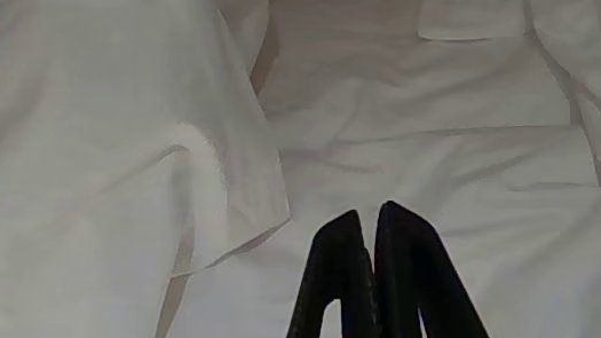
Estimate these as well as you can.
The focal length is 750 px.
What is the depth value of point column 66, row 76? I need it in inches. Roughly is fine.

14

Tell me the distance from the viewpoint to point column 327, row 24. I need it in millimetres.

603

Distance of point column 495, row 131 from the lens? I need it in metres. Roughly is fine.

0.46

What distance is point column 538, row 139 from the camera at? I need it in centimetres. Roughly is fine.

45

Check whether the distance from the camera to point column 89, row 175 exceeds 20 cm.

Yes

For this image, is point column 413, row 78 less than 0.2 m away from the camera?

No

